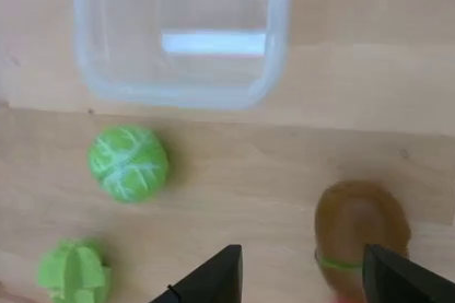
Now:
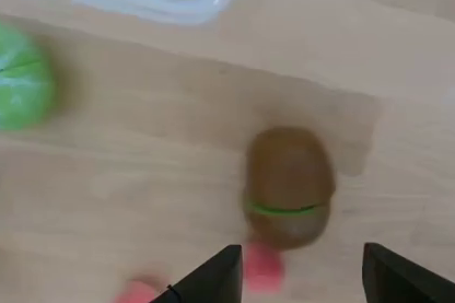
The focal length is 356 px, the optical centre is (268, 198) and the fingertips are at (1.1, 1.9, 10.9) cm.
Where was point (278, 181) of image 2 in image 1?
[342, 236]
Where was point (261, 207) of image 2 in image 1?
[331, 261]
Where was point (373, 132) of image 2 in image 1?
out of view
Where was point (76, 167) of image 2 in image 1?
[188, 226]
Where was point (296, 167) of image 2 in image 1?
[362, 220]
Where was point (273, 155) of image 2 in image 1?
[337, 210]
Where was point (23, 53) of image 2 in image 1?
[145, 145]
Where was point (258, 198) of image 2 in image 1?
[328, 253]
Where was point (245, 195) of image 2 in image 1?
[318, 249]
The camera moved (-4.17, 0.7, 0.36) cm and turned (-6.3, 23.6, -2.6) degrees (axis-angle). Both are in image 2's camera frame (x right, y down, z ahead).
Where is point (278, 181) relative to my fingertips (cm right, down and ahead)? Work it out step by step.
Same point in image 1: (342, 236)
Lens distortion: small
Corrected for the turn = (342, 236) rotated by (6.3, -23.6, 2.6) degrees = (192, 196)
Parallax in x = 192 - 278 = -86 px
Pixels from centre = 192 - 268 = -76 px
Depth = (focal length * move right - pixels from centre * move ahead) / parallax = (356 * (-4.17) - (-76) * 0.36) / (-86) = (-1484.52 - (-27.36)) / (-86) = -1457.16 / (-86) = 16.9 cm
Right of the camera = (x - centre x) * depth / focal length = (278 - 268) * 16.9 / 356 = 0.5 cm
Down from the camera = (y - centre y) * depth / focal length = (181 - 198) * 16.9 / 356 = -0.8 cm
Offset = (right, down, depth) - fingertips = (0.5, -0.8, 16.9) - (1.1, 1.9, 10.9) = (-0.6, -2.7, 6.0) cm
If I closed now, would that point be between the fingertips? no
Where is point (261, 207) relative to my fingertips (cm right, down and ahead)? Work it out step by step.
Same point in image 1: (331, 261)
Lens distortion: small
Corrected for the turn = (331, 261) rotated by (6.3, -23.6, 2.6) degrees = (180, 221)
Parallax in x = 180 - 261 = -81 px
Pixels from centre = 180 - 268 = -88 px
Depth = (focal length * move right - pixels from centre * move ahead) / parallax = (356 * (-4.17) - (-88) * 0.36) / (-81) = (-1484.52 - (-31.68)) / (-81) = -1452.84 / (-81) = 17.9 cm
Right of the camera = (x - centre x) * depth / focal length = (261 - 268) * 17.9 / 356 = -0.4 cm
Down from the camera = (y - centre y) * depth / focal length = (207 - 198) * 17.9 / 356 = 0.5 cm
Offset = (right, down, depth) - fingertips = (-0.4, 0.5, 17.9) - (1.1, 1.9, 10.9) = (-1.5, -1.4, 7.0) cm
If I closed now, would that point be between the fingertips? no
